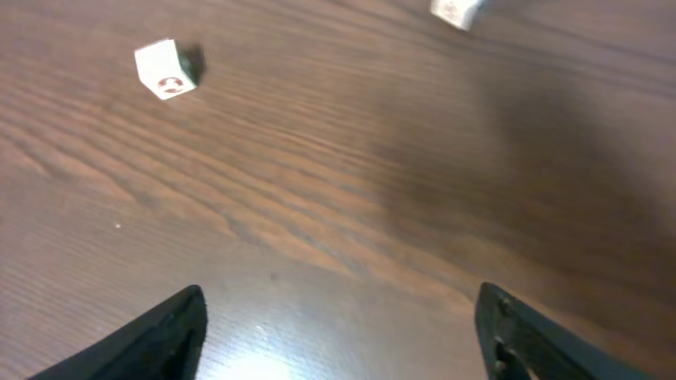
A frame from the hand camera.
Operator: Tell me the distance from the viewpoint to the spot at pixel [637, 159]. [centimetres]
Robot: 24.2
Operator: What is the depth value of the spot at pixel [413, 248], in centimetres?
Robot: 24.0
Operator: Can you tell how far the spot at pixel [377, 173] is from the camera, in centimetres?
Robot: 25.7
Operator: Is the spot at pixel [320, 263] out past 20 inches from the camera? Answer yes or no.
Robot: no
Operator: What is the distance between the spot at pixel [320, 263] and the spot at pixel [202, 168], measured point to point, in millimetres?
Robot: 121
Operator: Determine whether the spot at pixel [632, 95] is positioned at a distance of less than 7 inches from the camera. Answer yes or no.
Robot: no
